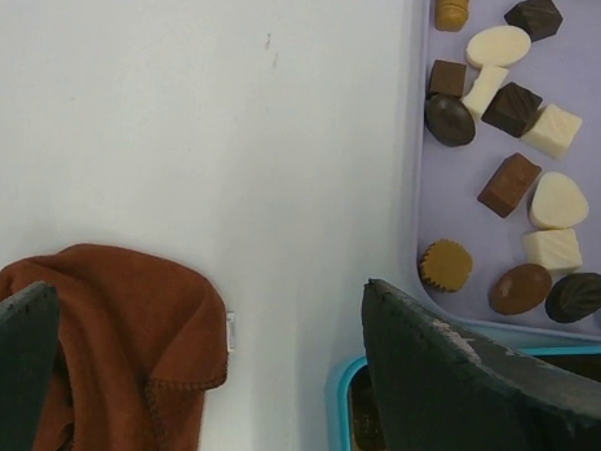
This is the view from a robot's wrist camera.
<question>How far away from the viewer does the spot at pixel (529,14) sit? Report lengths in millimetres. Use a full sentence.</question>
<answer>Seen from the camera, the spot at pixel (529,14) lies at a depth of 388 mm.</answer>
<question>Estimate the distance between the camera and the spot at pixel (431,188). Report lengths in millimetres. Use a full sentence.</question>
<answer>In this image, the depth of the spot at pixel (431,188) is roughly 369 mm.</answer>
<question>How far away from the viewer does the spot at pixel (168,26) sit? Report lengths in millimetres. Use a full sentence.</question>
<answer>Measured from the camera, the spot at pixel (168,26) is 389 mm away.</answer>
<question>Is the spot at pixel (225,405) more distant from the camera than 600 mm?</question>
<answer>nope</answer>
